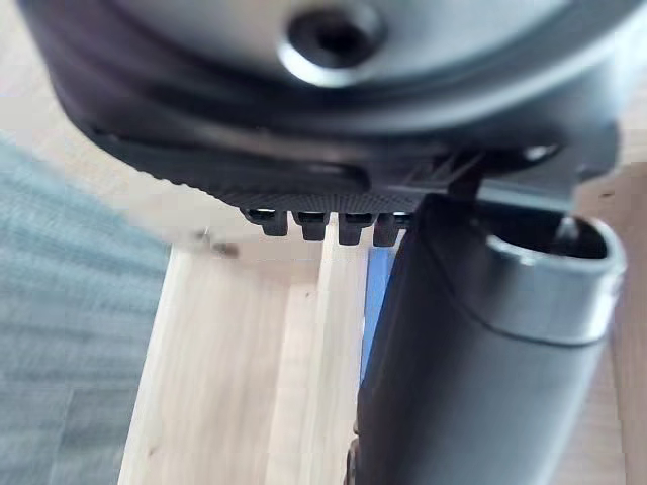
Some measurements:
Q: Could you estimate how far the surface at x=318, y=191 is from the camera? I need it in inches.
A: 2.6 in
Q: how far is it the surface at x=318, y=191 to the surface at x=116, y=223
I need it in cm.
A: 73.1 cm
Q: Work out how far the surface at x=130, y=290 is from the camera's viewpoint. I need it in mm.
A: 654 mm
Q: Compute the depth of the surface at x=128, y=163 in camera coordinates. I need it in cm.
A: 6.2 cm
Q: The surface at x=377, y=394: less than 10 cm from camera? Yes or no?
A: yes
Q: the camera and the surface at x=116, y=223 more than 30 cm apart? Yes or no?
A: yes
